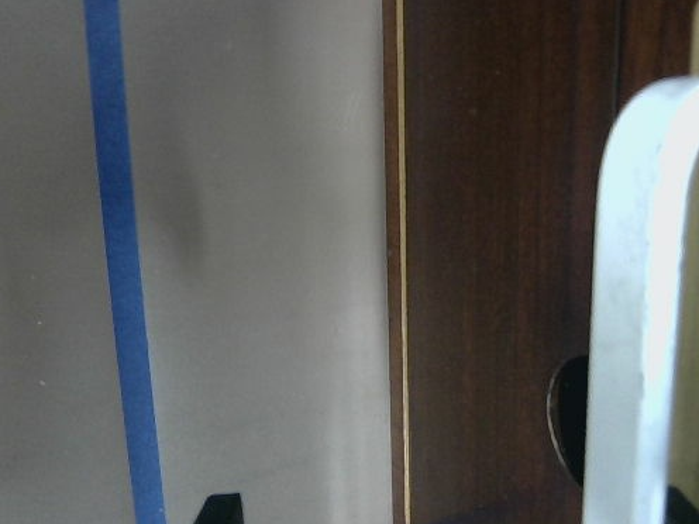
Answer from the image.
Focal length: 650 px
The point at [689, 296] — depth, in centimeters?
~12.4 cm

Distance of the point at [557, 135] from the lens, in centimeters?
~17.0 cm

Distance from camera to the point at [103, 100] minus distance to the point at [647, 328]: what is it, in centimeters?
~10.5 cm

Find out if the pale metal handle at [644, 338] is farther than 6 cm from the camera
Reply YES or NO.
YES

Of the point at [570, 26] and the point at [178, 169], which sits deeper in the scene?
the point at [178, 169]

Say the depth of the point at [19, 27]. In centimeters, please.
~19.7 cm

